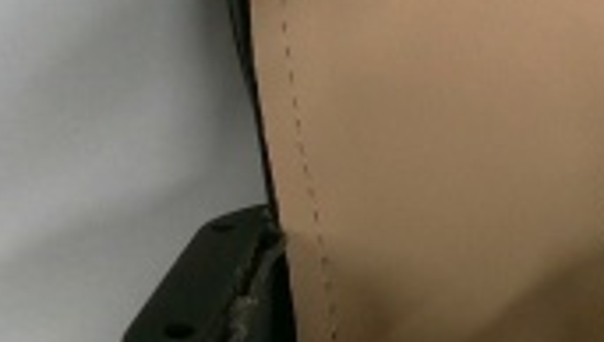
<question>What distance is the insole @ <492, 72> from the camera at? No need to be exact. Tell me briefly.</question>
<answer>Its depth is about 9 cm.</answer>
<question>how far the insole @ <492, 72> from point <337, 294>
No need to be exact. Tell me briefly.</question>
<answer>3 cm</answer>
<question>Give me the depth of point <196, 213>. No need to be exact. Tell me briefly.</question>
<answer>Maybe 13 cm.</answer>
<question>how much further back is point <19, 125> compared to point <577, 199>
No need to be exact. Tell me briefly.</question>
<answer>4 cm farther.</answer>
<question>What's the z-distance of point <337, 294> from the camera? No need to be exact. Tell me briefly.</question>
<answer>I'd estimate 9 cm.</answer>
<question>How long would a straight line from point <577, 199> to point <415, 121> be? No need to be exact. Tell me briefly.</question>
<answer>It comes to 2 cm.</answer>
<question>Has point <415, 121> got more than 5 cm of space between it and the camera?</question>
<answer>yes</answer>
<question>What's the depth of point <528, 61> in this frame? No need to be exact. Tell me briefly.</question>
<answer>I'd say 8 cm.</answer>
